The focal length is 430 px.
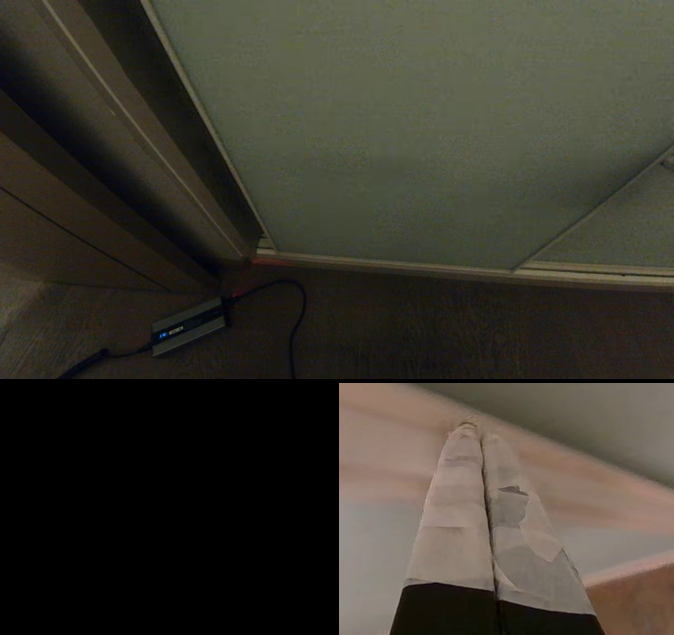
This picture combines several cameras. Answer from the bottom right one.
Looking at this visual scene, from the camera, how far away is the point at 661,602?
0.715 metres

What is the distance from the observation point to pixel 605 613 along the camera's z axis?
0.756 meters

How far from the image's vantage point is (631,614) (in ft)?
2.415

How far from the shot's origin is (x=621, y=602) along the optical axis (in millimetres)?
746
